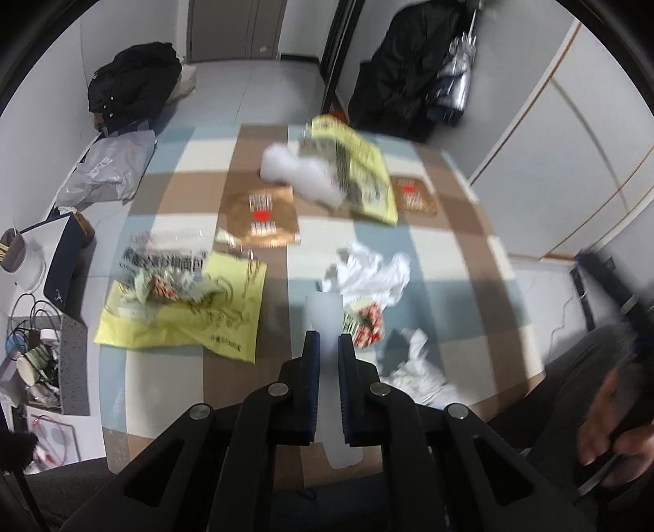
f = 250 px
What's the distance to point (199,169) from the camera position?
22.8 cm
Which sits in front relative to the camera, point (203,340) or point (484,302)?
Point (203,340)
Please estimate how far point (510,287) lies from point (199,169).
38.9 cm
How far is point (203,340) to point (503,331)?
28.5 cm
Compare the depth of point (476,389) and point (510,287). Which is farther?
Point (510,287)
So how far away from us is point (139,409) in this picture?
12.3 cm
